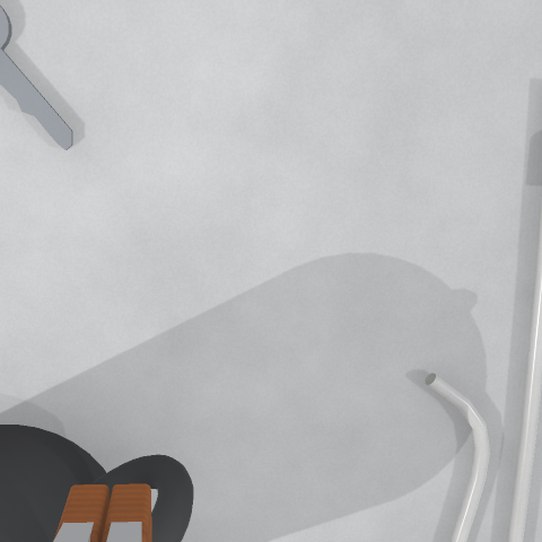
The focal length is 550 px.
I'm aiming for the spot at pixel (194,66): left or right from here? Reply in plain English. Relative to my fingers, the spot at pixel (194,66) is on my right.
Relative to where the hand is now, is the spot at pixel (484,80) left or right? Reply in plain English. From the hand's current position, the spot at pixel (484,80) is to the right.
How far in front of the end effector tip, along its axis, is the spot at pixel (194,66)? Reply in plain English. Only counting the approach direction, the spot at pixel (194,66) is forward of the fingertip plane by 7.7 centimeters.
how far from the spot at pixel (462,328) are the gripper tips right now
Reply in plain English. Measured from the fingertips, the spot at pixel (462,328) is 13.6 centimeters away.
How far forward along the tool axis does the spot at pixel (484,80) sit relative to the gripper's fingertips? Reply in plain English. In the pointing direction, the distance still to close between the jaws and the spot at pixel (484,80) is 7.8 centimeters.
